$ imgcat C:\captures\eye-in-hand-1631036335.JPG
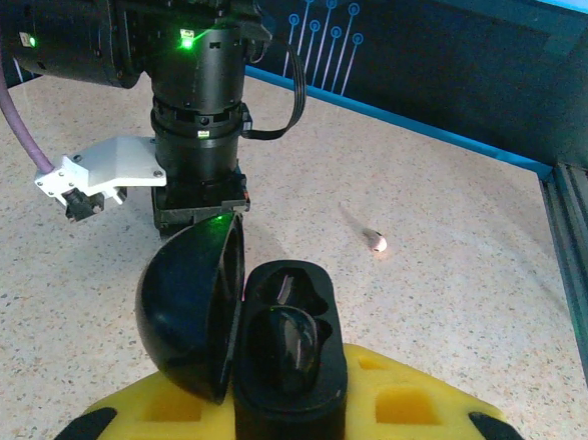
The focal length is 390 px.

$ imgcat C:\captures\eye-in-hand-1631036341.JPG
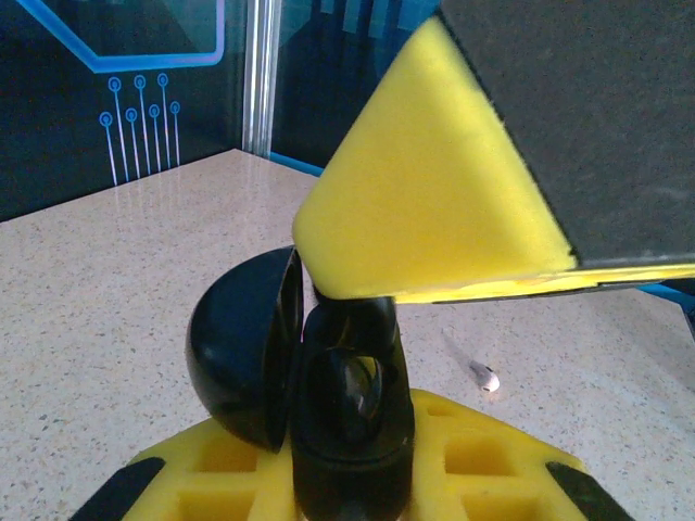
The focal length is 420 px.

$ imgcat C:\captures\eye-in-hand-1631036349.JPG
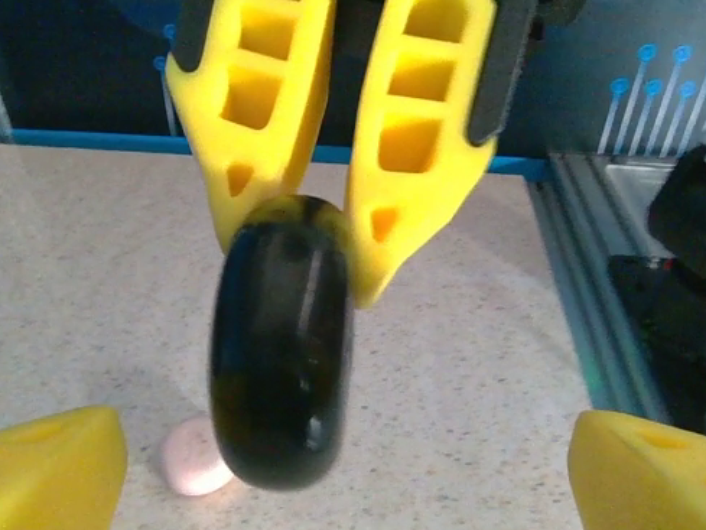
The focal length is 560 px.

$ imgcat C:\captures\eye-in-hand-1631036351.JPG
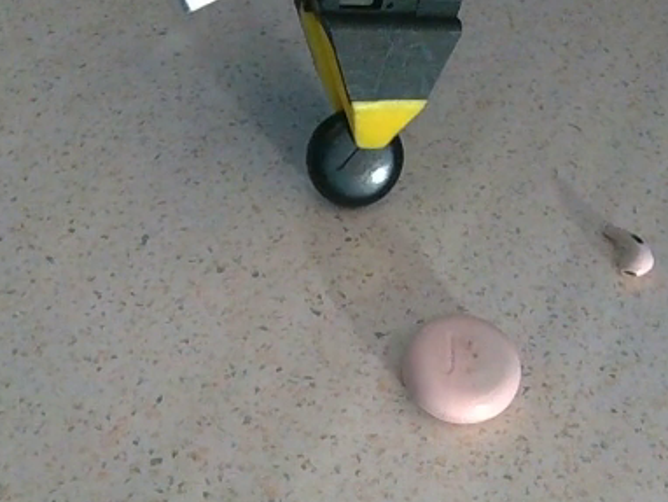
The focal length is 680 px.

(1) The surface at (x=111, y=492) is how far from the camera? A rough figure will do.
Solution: 258 mm
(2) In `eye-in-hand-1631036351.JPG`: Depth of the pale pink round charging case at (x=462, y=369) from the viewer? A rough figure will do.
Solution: 275 mm
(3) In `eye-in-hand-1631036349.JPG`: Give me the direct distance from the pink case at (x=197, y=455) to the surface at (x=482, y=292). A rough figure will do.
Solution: 265 mm
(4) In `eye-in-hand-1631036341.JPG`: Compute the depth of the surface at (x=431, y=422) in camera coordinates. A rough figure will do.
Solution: 71 mm
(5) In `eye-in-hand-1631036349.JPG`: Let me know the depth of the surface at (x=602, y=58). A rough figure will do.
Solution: 607 mm
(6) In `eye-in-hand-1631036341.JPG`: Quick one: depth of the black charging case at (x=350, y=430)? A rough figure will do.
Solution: 61 mm
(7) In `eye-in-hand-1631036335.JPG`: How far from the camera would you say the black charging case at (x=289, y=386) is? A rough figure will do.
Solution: 60 mm
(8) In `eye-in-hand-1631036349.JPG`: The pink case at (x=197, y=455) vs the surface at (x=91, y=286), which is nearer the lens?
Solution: the pink case at (x=197, y=455)
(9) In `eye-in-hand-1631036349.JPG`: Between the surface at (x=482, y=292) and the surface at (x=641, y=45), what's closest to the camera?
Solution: the surface at (x=482, y=292)
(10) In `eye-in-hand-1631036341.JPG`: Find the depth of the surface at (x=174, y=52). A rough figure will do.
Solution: 568 mm
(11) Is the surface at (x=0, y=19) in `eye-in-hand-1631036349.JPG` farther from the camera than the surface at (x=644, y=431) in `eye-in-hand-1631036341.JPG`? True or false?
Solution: true
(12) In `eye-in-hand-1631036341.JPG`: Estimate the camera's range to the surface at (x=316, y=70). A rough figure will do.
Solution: 682 mm
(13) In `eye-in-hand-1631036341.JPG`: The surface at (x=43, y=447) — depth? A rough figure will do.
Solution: 253 mm
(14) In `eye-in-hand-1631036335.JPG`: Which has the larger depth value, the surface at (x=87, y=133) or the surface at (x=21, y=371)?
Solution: the surface at (x=87, y=133)
